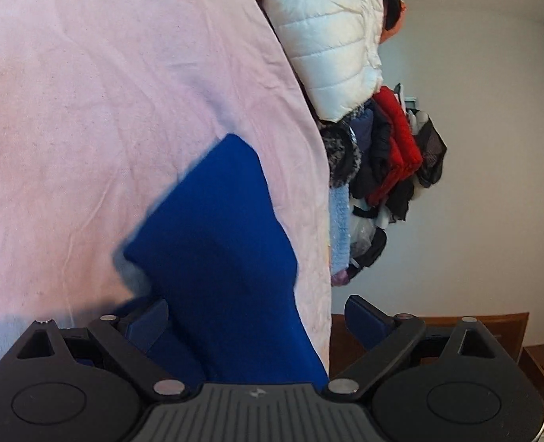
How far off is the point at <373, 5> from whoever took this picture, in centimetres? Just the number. 48.4
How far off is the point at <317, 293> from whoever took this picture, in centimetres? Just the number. 56.6
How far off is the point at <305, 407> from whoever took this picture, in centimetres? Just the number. 5.1
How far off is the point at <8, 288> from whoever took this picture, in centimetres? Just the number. 9.0
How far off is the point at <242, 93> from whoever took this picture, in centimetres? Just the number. 29.7
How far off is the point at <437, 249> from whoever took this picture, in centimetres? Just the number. 207.9
